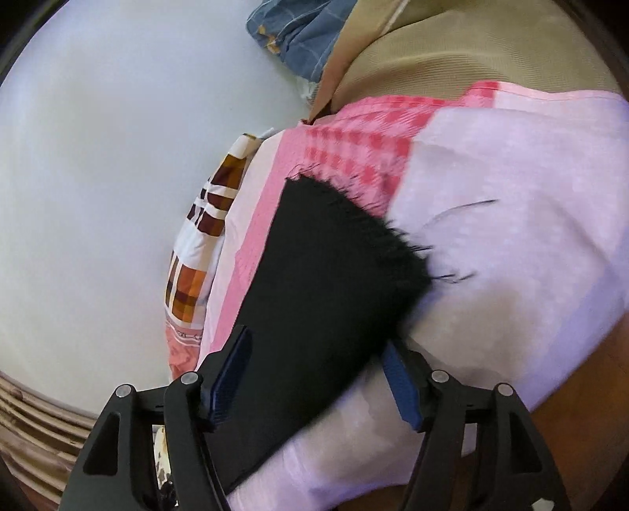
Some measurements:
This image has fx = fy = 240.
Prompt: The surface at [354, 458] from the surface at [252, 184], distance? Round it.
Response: Best guess: 46 centimeters.

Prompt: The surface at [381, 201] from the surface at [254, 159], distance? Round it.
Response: Best guess: 45 centimeters.

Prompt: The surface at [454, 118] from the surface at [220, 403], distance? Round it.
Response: Best guess: 17 centimeters.

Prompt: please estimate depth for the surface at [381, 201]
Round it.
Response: It's about 13 centimeters away.

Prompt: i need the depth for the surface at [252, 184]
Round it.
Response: It's roughly 45 centimeters from the lens.

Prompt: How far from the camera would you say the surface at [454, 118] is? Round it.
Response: Close to 9 centimeters.

